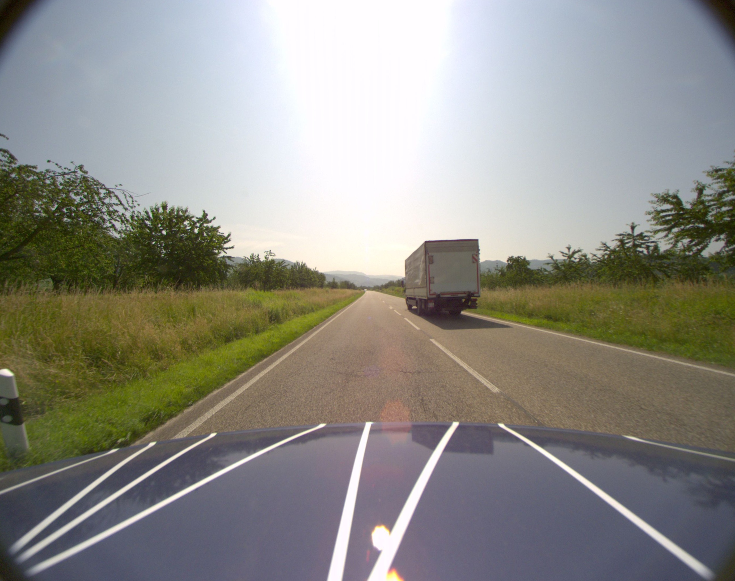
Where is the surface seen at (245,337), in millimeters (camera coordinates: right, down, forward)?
(-4542, 1628, 9485)

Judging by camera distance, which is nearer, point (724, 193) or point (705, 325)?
point (705, 325)

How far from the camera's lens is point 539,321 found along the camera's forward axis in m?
11.6

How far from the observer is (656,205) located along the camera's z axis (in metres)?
13.3

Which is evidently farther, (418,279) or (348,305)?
(348,305)

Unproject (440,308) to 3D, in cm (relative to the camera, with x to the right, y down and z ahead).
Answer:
(301, 63, 1089)

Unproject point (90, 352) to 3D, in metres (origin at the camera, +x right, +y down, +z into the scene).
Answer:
(-5.51, 1.17, 5.11)

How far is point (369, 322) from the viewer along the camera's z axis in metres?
13.4

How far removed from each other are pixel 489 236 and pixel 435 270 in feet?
8.79

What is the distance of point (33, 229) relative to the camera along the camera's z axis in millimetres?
9430

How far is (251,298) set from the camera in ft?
43.3

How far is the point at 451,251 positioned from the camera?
10.5 metres

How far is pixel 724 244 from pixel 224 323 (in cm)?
2245

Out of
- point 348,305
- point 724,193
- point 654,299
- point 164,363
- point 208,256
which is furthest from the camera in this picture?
point 348,305

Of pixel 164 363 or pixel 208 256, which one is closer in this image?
pixel 164 363

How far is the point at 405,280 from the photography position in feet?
63.8

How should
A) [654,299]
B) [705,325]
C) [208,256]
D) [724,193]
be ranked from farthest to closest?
[208,256]
[724,193]
[654,299]
[705,325]

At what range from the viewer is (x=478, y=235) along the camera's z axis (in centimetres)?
1062

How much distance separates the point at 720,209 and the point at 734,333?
359 inches

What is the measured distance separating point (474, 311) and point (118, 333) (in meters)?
11.8

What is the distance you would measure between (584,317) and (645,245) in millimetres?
13402

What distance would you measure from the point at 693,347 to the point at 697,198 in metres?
11.8

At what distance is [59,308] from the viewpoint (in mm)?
5456
